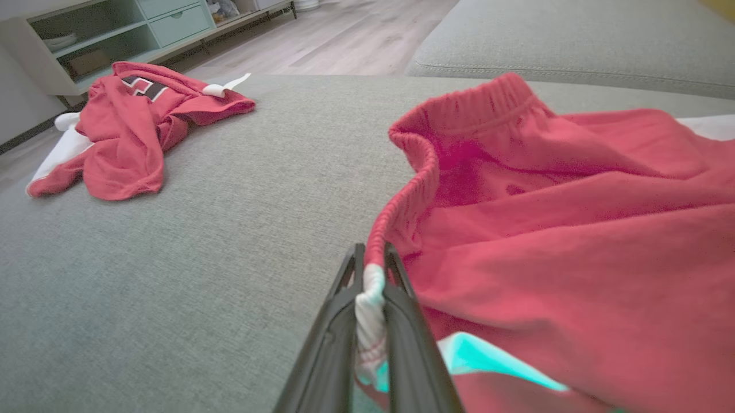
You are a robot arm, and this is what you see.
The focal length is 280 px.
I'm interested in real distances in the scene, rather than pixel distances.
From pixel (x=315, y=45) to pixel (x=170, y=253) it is 212 centimeters.
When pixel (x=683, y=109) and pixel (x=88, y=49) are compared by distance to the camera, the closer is pixel (x=683, y=109).
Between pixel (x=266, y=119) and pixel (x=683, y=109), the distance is 37 centimeters.
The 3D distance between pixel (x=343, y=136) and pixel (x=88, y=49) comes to 223 centimeters.
